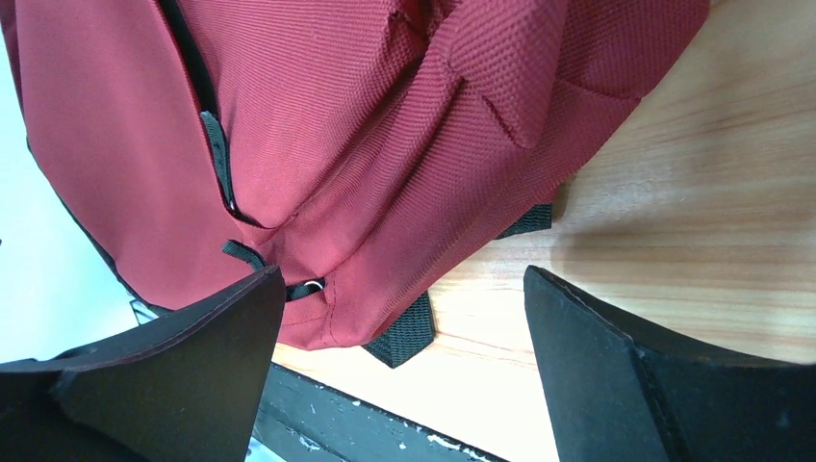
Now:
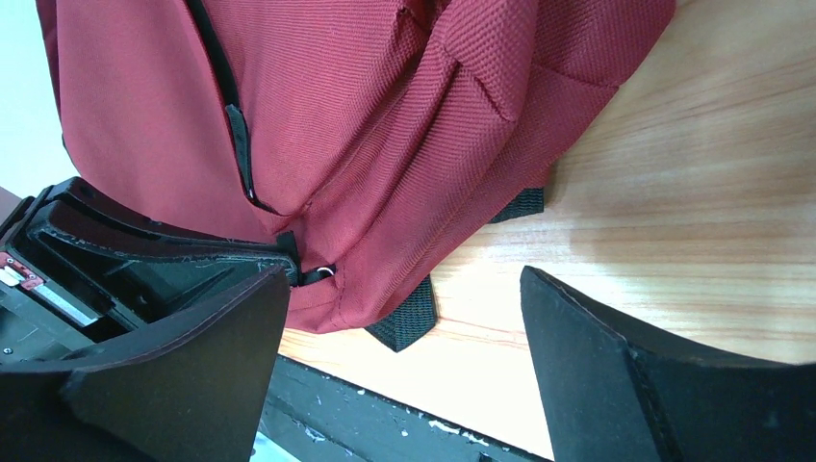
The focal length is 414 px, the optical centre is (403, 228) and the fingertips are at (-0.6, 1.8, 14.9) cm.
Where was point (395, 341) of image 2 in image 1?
[391, 356]
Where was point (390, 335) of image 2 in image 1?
[385, 350]
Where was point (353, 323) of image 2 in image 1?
[344, 342]
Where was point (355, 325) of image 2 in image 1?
[346, 344]
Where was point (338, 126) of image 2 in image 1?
[323, 140]
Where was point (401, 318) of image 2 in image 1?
[397, 333]
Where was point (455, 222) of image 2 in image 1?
[459, 237]
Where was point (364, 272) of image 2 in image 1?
[357, 287]
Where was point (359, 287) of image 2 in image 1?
[353, 306]
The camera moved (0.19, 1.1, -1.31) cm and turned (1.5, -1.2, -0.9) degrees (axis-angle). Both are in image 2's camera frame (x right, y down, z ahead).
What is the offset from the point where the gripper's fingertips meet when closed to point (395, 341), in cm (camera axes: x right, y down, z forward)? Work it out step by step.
Match in image 1: (391, 356)
Lens distortion: small
Corrected for the turn = (391, 356) rotated by (-1.5, 1.2, 0.9) degrees = (397, 368)
Parallax in y = 368 - 341 = 27 px
Pixels from centre = 368 - 228 = 140 px
Depth = (focal length * move down - pixels from centre * move ahead) / parallax = (414 * 1.1 - 140 * (-1.31)) / 27 = (455.4 - (-183.4)) / 27 = 638.8 / 27 = 23.7 cm
Right of the camera = (x - centre x) * depth / focal length = (395 - 403) * 23.7 / 414 = -0.5 cm
Down from the camera = (y - centre y) * depth / focal length = (341 - 228) * 23.7 / 414 = 6.5 cm
Offset = (right, down, depth) - fingertips = (-0.5, 6.5, 23.7) - (-0.6, 1.8, 14.9) = (0.1, 4.7, 8.8) cm
Between the fingers? no
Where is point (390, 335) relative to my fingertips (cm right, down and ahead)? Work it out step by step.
Match in image 1: (385, 350)
Lens distortion: small
Corrected for the turn = (385, 350) rotated by (-1.5, 1.2, 0.9) degrees = (392, 362)
Parallax in y = 362 - 335 = 27 px
Pixels from centre = 362 - 228 = 134 px
Depth = (focal length * move down - pixels from centre * move ahead) / parallax = (414 * 1.1 - 134 * (-1.31)) / 27 = (455.4 - (-175.54)) / 27 = 630.94 / 27 = 23.4 cm
Right of the camera = (x - centre x) * depth / focal length = (390 - 403) * 23.4 / 414 = -0.7 cm
Down from the camera = (y - centre y) * depth / focal length = (335 - 228) * 23.4 / 414 = 6.0 cm
Offset = (right, down, depth) - fingertips = (-0.7, 6.0, 23.4) - (-0.6, 1.8, 14.9) = (-0.1, 4.2, 8.5) cm
Between the fingers? no
